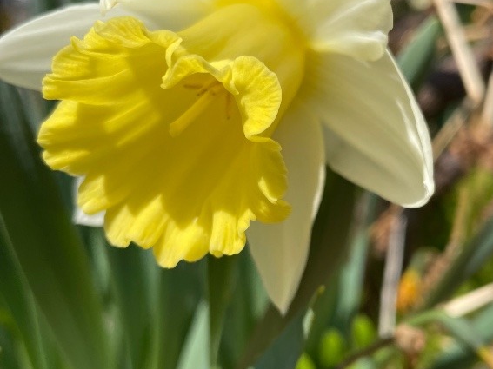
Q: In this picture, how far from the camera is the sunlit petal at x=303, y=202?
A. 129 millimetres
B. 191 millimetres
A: B
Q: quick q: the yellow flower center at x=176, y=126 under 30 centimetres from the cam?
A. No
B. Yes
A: B
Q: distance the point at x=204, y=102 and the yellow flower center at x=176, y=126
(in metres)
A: 0.008 metres
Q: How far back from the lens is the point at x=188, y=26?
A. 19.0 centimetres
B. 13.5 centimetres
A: A
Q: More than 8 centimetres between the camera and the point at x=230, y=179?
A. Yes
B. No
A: A
